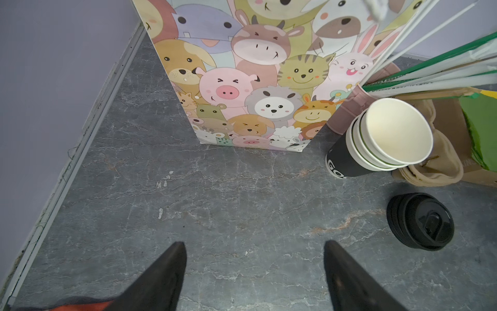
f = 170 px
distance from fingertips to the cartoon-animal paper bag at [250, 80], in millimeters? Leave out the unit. 160
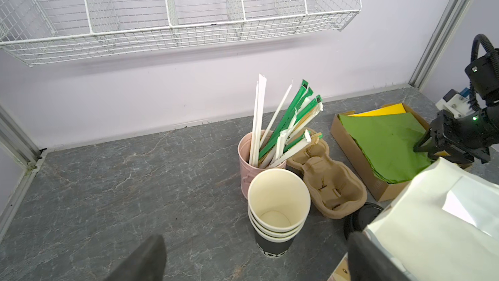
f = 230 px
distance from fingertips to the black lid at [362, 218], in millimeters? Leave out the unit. 374
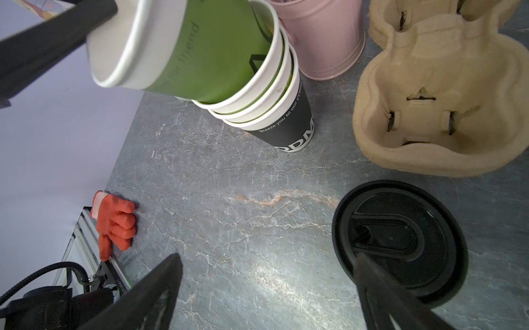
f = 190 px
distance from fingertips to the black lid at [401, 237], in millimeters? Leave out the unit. 112
